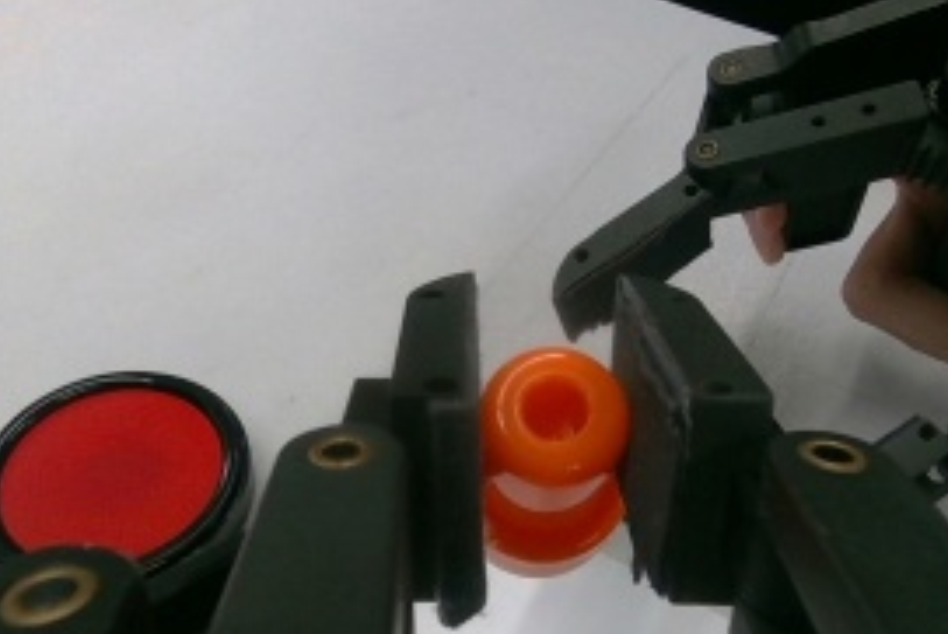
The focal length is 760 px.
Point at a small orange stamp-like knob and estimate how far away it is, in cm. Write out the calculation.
Location: (550, 397)
Edge pixels: (554, 348), (554, 572)
Apparent size = 572 − 348 = 224 px
True size ≈ 3.3 cm
Distance from the camera = focal length × true size / apparent size = 760 × 3.3 / 224 = 11.2 cm
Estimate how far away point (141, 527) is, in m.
0.190
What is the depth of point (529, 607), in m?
0.201
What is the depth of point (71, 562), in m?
0.064
